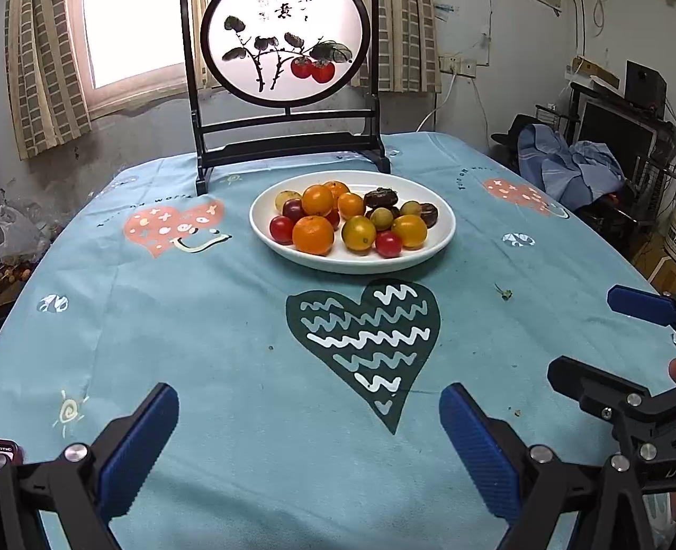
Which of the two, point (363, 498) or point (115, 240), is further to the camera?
point (115, 240)

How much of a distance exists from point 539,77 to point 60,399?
1.896 metres

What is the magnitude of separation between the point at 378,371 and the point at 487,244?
0.245m

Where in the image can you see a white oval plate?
[439, 234]

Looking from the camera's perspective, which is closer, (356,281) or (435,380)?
(435,380)

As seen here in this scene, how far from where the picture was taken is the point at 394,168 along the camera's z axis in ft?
1.993

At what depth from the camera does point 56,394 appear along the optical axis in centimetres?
19.4

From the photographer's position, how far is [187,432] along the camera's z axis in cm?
19.4

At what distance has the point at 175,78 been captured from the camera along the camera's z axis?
3.105ft

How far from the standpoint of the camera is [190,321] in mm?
281

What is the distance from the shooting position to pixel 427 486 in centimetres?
17.0

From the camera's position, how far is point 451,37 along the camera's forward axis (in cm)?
102.9

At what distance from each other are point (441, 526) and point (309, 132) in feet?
4.116

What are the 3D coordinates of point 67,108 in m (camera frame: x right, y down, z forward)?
(-0.928, -0.614, 0.733)

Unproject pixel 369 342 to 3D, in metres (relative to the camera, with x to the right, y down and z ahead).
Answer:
(0.027, 0.057, 0.271)

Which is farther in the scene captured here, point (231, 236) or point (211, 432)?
point (231, 236)

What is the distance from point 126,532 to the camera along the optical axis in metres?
0.123

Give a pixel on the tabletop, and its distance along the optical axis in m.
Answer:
[228, 326], 0.279 m

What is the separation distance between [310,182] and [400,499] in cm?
43.4
